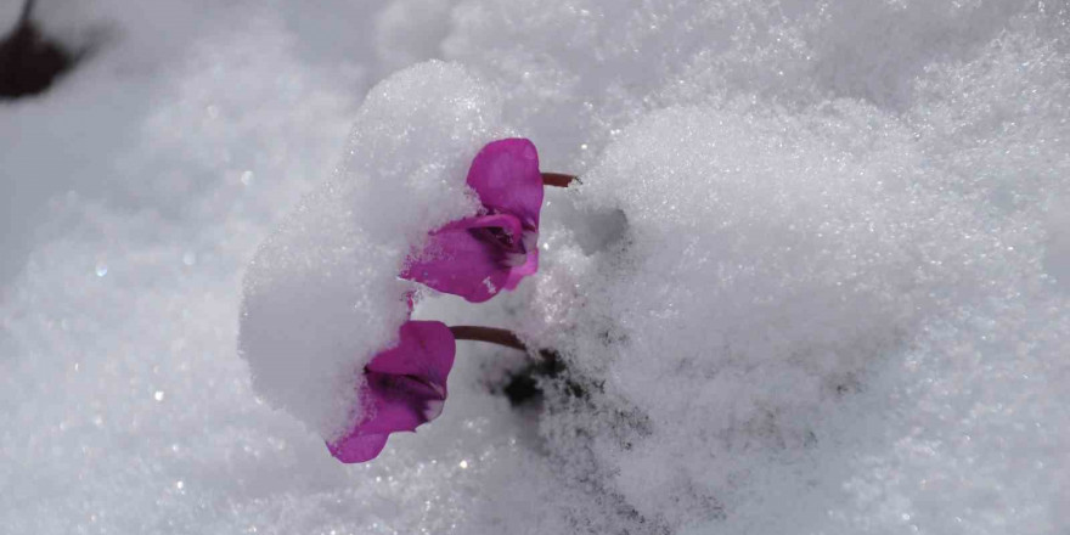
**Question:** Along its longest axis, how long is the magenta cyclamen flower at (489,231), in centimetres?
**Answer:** 2.0

